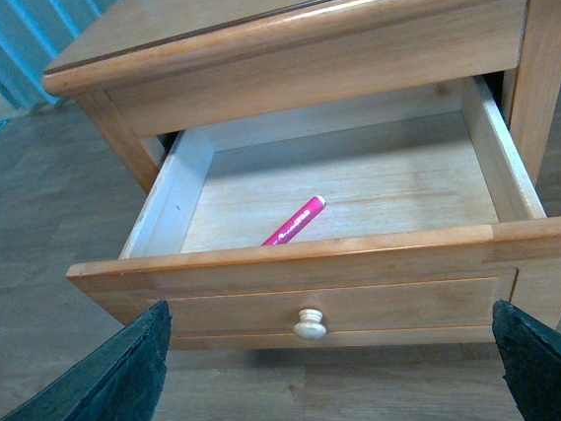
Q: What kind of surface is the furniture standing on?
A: A grey, wood-look floor.
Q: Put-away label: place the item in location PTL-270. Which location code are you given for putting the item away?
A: The location code is PTL-270.
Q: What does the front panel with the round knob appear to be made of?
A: It appears to be made of wood.
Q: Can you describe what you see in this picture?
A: An open wooden drawer with a round knob holds a single pink marker-like stick, with the dark tips of a gripper showing at the lower corners.
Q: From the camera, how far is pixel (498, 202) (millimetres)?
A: 348 mm
